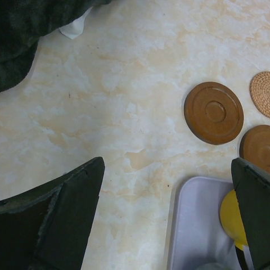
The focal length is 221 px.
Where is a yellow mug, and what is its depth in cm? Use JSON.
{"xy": [231, 216], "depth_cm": 30.3}
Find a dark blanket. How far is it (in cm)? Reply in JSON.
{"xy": [6, 45], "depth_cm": 21.8}
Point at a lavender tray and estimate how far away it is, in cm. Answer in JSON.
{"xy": [200, 225], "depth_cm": 32.2}
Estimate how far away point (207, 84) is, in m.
0.377
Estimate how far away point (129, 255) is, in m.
0.286
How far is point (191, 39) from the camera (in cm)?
40.2
